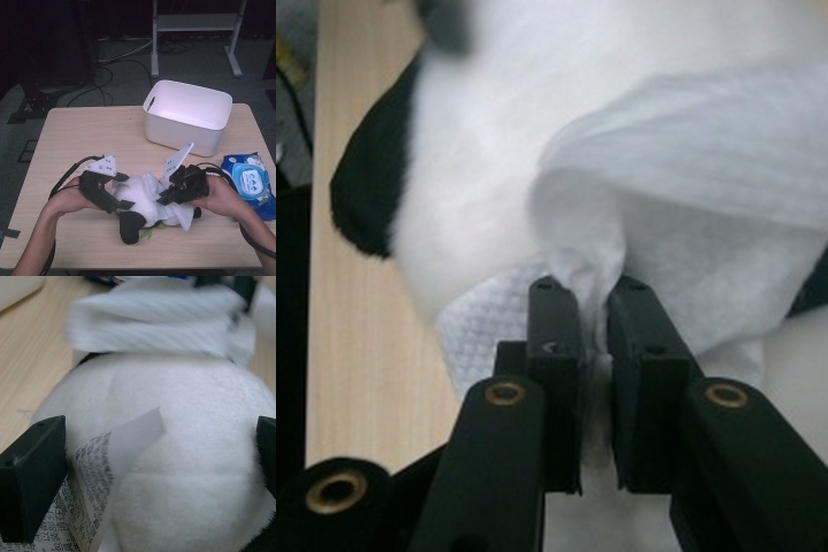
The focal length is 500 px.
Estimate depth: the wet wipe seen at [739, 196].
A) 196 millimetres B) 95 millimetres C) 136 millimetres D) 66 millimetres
B
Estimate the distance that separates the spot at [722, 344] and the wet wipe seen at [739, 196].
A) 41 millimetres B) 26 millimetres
A
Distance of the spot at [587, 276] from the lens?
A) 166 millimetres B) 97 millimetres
B
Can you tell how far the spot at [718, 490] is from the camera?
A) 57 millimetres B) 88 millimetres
A
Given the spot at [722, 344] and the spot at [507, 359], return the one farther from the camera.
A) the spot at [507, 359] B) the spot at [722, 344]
B
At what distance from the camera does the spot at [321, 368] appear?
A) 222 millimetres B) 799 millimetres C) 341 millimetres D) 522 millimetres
A
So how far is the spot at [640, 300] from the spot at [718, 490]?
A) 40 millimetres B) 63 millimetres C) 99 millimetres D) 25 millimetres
A
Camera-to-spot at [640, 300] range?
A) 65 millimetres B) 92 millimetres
B
